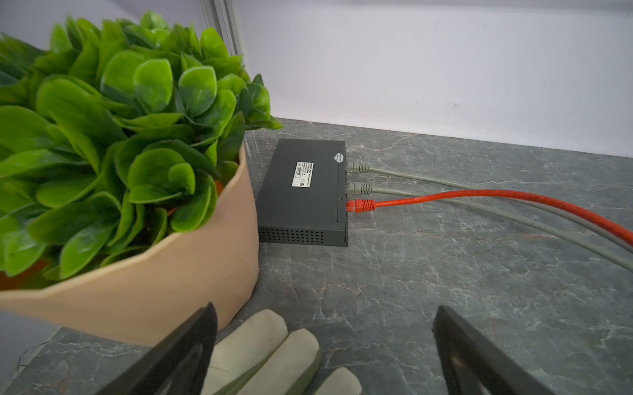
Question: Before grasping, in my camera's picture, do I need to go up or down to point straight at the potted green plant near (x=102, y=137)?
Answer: up

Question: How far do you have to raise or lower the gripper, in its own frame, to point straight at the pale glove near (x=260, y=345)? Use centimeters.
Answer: down 8.0 cm

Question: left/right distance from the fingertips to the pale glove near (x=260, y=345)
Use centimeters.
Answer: left 4.3 cm

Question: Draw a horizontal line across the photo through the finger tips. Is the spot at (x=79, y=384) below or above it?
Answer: below

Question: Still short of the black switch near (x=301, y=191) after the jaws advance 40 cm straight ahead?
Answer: no

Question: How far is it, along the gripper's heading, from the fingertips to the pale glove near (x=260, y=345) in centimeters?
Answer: 4.0 cm

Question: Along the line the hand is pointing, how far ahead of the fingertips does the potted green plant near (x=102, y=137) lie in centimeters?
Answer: 2.5 cm

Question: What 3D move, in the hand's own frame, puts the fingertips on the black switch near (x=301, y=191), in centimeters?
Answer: left 2.0 cm / down 2.5 cm / forward 17.2 cm

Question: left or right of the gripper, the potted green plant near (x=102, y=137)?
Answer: left

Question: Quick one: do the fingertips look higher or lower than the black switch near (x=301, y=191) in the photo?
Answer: lower

